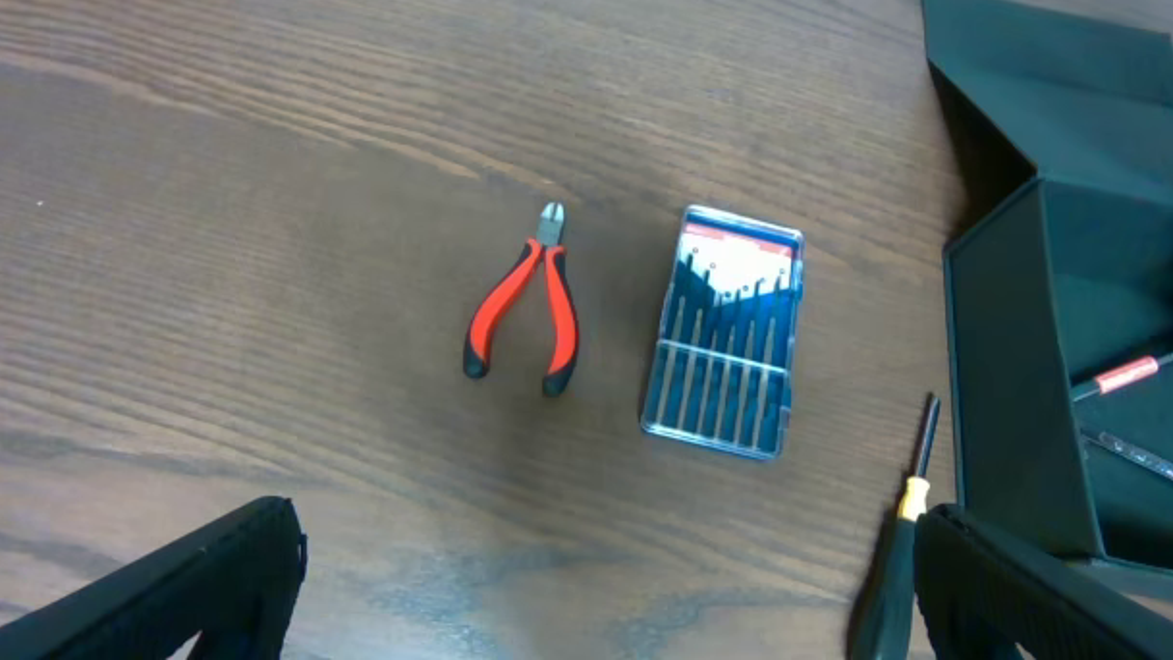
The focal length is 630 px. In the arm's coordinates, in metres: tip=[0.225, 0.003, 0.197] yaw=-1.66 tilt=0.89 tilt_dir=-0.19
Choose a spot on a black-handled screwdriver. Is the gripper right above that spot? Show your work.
Black-handled screwdriver: at (896, 576)
Going straight down, the gripper lands at: (550, 575)
Offset right in the image ≈ 0.163 m
Offset up in the image ≈ 0.000 m
Image right, in the arm's axes = (cos(yaw), sin(yaw)) = (cos(-1.66), sin(-1.66)) = (-0.089, -0.996)
Image up, in the arm's axes = (-sin(yaw), cos(yaw)) = (0.996, -0.089)
Move = offset right * image right + offset up * image up = 0.163 * (-0.089, -0.996) + 0.000 * (0.996, -0.089) = (-0.015, -0.162) m
New position = tip + move = (0.225, 0.003) + (-0.015, -0.162) = (0.210, -0.159) m
Length of the move = sqrt((-0.015)^2 + (-0.162)^2) = 0.163 m
Lined up (within 0.02 m)? 0.163 >= 0.02, so no
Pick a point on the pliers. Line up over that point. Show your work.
Pliers: at (543, 247)
Going straight down, the gripper lands at: (550, 575)
Offset right in the image ≈ -0.011 m
Offset up in the image ≈ 0.166 m
Image right, in the arm's axes = (cos(yaw), sin(yaw)) = (cos(-1.66), sin(-1.66)) = (-0.089, -0.996)
Image up, in the arm's axes = (-sin(yaw), cos(yaw)) = (0.996, -0.089)
Move = offset right * image right + offset up * image up = -0.011 * (-0.089, -0.996) + 0.166 * (0.996, -0.089) = (0.166, -0.004) m
New position = tip + move = (0.225, 0.003) + (0.166, -0.004) = (0.391, -0.001) m
Length of the move = sqrt(0.166^2 + (-0.004)^2) = 0.166 m
Lined up to begin with (within 0.02 m)? 0.166 >= 0.02, so no
